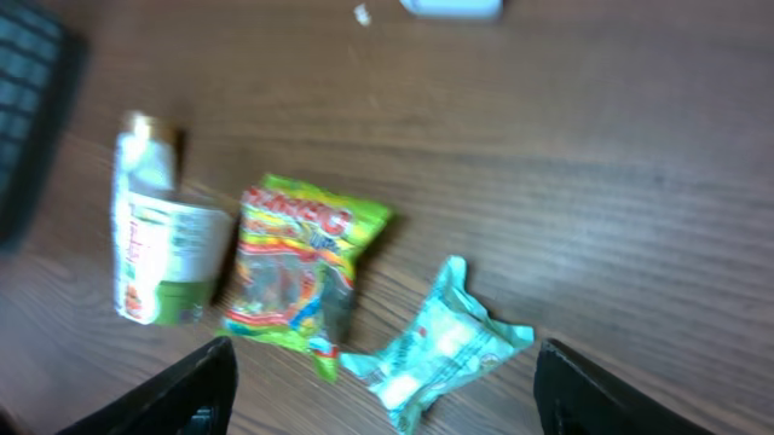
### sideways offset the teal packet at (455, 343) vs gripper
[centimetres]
4.4 centimetres to the right.

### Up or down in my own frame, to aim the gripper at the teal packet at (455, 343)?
Down.

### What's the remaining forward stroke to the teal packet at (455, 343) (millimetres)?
116 millimetres.

